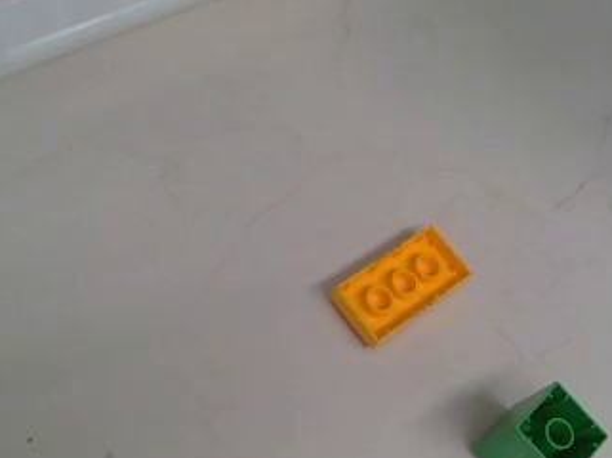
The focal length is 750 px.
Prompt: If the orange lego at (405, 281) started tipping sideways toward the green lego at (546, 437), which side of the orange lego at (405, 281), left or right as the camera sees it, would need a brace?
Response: right

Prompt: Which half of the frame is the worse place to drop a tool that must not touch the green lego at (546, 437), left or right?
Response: right

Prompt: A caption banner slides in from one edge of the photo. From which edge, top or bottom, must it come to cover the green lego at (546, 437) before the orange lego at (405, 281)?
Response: bottom

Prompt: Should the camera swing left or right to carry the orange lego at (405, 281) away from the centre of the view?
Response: left

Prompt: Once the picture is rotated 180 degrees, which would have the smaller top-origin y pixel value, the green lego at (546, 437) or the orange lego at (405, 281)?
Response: the green lego

